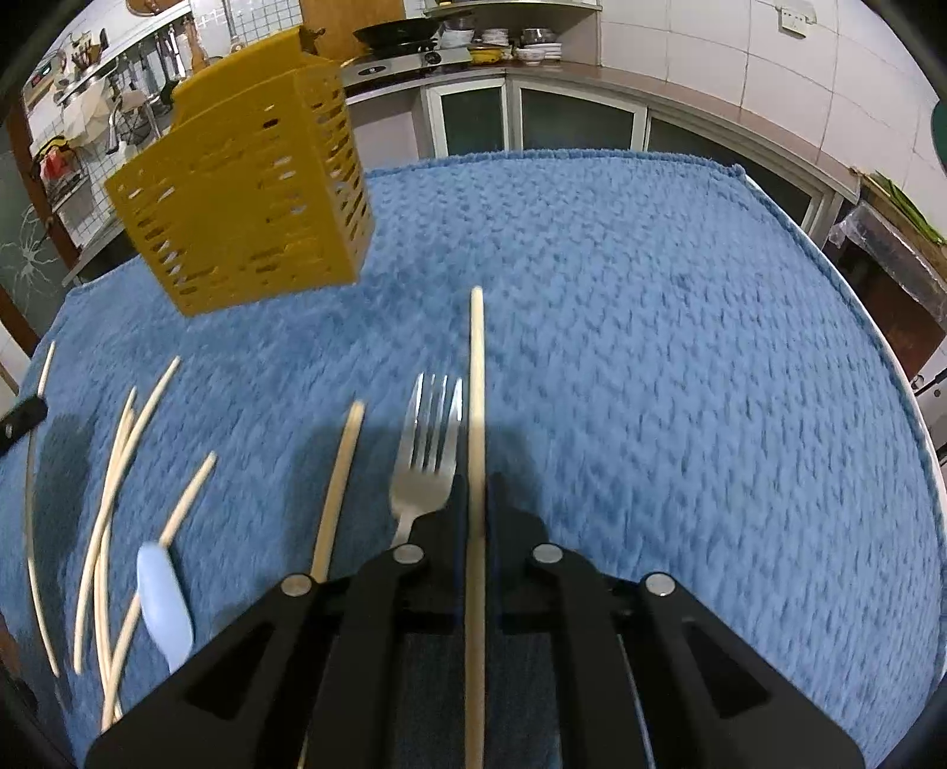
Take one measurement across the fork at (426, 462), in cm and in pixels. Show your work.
True size ≈ 2.4 cm
Endpoints: (396, 456), (455, 469)
Apparent size = sqrt((455 - 396)^2 + (469 - 456)^2) = 60 px
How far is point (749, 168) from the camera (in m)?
0.54
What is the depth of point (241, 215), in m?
0.15
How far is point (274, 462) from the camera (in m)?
0.14
